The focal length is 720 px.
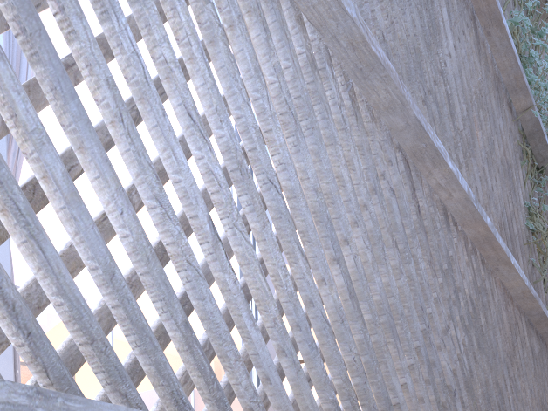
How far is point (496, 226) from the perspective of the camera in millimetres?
2873

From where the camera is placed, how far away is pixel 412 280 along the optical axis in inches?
74.6

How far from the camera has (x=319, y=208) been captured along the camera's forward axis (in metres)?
1.46

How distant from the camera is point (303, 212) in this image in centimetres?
139

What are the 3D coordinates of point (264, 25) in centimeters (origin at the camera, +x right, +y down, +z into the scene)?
(-2, -26, 139)

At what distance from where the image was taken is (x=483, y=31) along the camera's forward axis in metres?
2.94

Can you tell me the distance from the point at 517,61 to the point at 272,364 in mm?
2235

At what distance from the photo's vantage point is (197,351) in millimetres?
973

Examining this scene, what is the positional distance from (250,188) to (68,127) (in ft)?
1.26

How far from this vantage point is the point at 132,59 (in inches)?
40.4

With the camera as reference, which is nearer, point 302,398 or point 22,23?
point 22,23

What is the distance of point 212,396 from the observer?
98cm

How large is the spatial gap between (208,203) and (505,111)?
92.0 inches

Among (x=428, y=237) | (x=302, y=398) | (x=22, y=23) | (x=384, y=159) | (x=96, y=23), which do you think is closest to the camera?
(x=22, y=23)

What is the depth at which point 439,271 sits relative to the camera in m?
2.13

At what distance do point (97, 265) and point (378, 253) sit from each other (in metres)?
0.97

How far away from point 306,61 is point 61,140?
179 inches

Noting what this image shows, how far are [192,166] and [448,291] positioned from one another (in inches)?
168

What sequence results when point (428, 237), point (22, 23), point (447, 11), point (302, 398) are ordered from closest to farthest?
point (22, 23) < point (302, 398) < point (428, 237) < point (447, 11)

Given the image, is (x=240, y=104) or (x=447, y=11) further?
(x=447, y=11)

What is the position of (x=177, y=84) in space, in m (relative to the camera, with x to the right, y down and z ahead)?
(-0.13, -0.15, 1.11)

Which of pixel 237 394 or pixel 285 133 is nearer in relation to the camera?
pixel 237 394

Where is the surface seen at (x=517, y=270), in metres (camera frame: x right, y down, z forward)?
(0.82, 0.21, 2.64)
